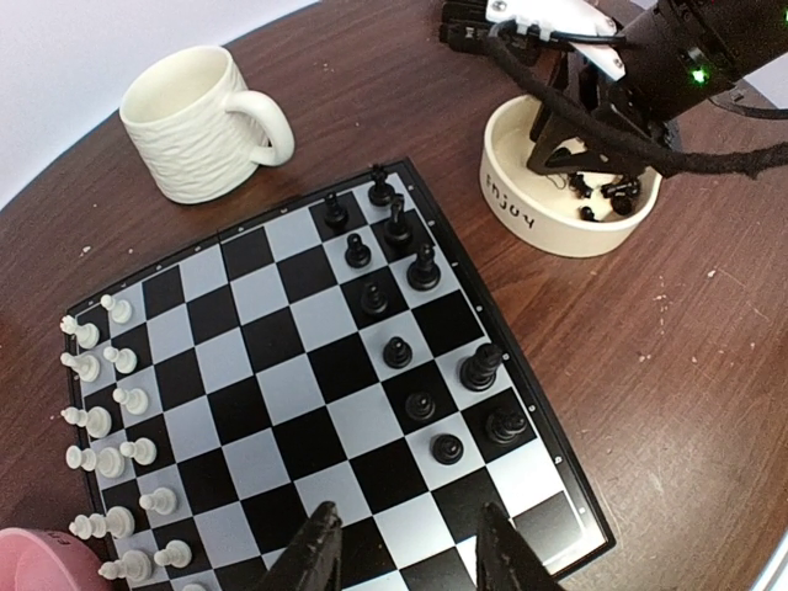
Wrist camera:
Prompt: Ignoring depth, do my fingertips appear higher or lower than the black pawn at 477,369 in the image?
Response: Lower

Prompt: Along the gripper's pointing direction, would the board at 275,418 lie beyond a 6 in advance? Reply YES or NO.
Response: NO

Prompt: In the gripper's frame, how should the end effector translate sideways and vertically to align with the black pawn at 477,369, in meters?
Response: 0.034 m to the right; 0.028 m down

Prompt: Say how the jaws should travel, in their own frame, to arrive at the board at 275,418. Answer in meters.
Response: 0.072 m to the left; 0.054 m down; 0.104 m forward

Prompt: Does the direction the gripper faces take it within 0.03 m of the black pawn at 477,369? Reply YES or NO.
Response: NO

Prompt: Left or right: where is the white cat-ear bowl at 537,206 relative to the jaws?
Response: Right

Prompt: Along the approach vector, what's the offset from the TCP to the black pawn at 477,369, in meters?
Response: 0.113 m

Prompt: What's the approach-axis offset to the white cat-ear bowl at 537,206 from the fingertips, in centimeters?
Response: 17.6 cm

